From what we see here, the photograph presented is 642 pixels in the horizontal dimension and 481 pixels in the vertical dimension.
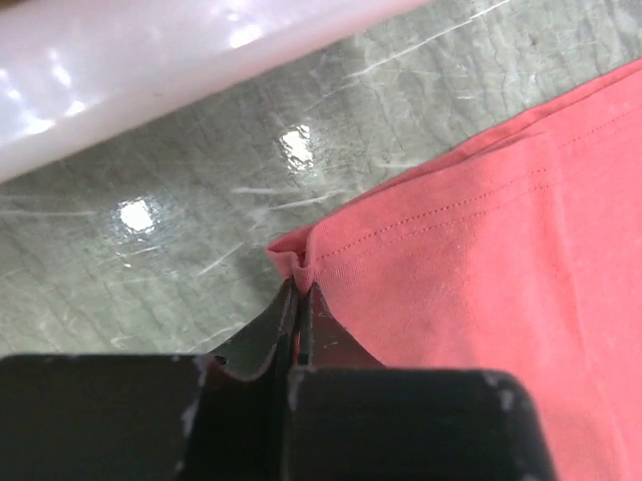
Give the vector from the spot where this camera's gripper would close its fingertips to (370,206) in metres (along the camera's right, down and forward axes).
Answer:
(0.026, -0.032, 0.002)

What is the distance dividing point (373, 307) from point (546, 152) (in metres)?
0.09

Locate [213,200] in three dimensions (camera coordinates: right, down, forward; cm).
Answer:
(-3.9, -1.5, 14.3)

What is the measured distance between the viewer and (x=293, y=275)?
14.9cm

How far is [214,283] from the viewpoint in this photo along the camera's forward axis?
149 millimetres

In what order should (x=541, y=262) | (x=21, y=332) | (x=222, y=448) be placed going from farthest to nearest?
(x=541, y=262)
(x=21, y=332)
(x=222, y=448)

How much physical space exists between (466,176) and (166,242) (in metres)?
0.12

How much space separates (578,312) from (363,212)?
0.11m

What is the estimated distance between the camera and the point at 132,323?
0.481 ft

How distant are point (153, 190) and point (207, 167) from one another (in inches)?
0.81

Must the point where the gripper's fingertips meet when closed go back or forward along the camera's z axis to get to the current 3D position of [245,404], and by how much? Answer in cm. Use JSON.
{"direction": "back", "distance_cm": 10.3}

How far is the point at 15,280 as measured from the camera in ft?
0.45

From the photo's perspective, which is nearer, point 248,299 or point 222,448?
point 222,448

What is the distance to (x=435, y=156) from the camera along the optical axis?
0.508ft

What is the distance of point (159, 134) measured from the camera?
0.447 ft

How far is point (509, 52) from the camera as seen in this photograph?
152mm

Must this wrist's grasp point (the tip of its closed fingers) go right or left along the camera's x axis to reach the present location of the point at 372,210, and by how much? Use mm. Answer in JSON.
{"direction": "right", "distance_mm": 26}

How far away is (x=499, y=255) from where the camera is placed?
0.532ft

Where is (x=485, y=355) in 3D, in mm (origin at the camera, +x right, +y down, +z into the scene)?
(72, 49, 171)

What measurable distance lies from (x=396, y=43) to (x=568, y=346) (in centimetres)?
15.4

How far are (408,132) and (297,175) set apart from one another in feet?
0.15

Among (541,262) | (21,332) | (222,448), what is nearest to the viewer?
(222,448)

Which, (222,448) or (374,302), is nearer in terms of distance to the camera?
(222,448)

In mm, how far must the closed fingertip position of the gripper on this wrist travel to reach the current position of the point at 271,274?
14

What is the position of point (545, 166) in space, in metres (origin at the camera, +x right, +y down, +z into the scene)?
(0.092, -0.031, 0.158)

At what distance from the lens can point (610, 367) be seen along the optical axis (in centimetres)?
18.9
